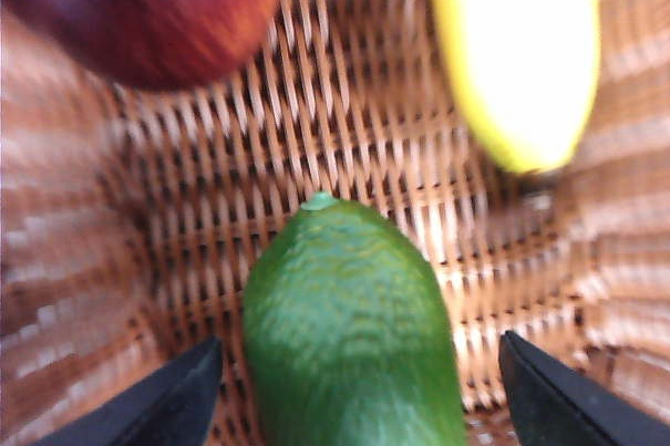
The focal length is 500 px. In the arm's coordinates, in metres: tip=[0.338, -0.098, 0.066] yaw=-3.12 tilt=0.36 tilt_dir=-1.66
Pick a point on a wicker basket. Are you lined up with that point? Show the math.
Wicker basket: pixel (146, 199)
Going straight down, the gripper lands at: (366, 348)
Offset right in the image ≈ -0.065 m
Offset up in the image ≈ 0.038 m
Image right, in the arm's axes = (cos(yaw), sin(yaw)) = (cos(-3.12), sin(-3.12)) = (-1.000, -0.022)
Image up, in the arm's axes = (-sin(yaw), cos(yaw)) = (0.022, -1.000)
Move = offset right × image right + offset up × image up = -0.065 × (-1.000, -0.022) + 0.038 × (0.022, -1.000) = (0.066, -0.037) m
New position = tip + move = (0.338, -0.098) + (0.066, -0.037) = (0.404, -0.135) m
Length of the move = √(0.066² + (-0.037)²) = 0.076 m
Lined up (within 0.02 m)? 0.076 ≥ 0.02, so no
